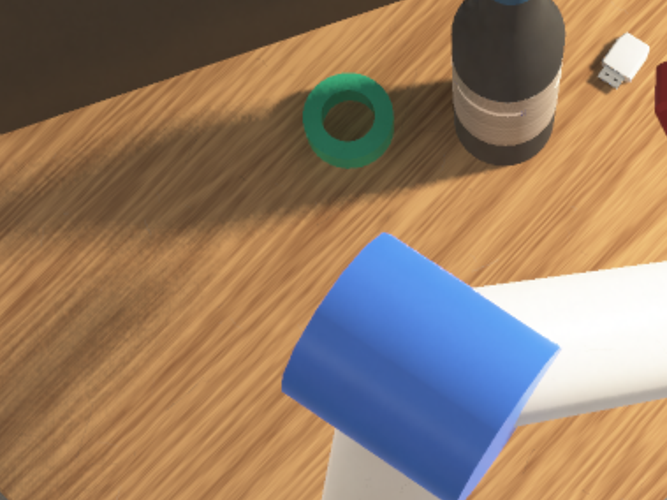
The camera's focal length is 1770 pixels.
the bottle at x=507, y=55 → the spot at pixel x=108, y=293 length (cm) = 29.7
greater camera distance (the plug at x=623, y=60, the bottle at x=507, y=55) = plug
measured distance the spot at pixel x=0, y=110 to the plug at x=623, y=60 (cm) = 36.9
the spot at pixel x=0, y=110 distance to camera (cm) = 104.5
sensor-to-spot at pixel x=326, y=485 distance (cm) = 66.9
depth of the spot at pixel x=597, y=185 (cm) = 104.4
